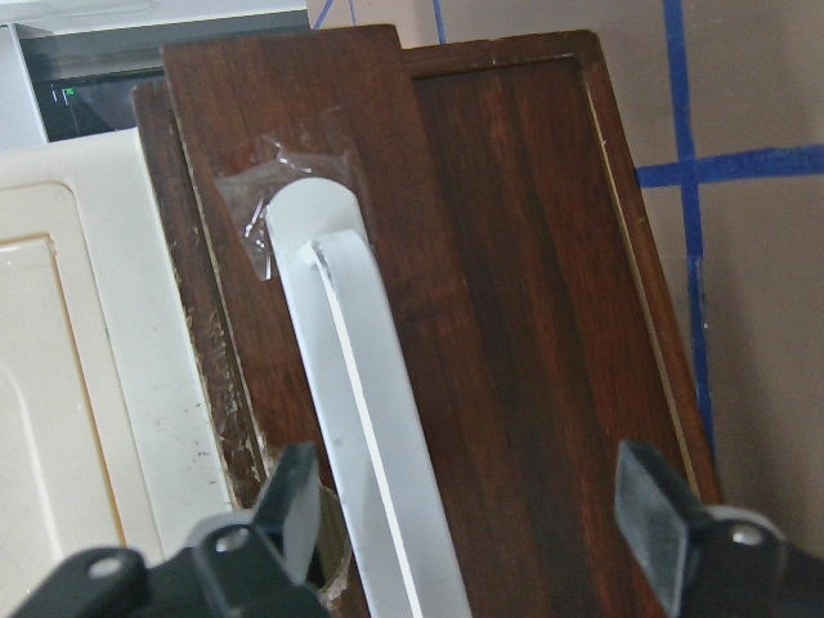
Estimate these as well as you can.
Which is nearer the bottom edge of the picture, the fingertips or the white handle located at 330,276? The fingertips
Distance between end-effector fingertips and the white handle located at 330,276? Roughly 59 mm
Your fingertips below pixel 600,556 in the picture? No
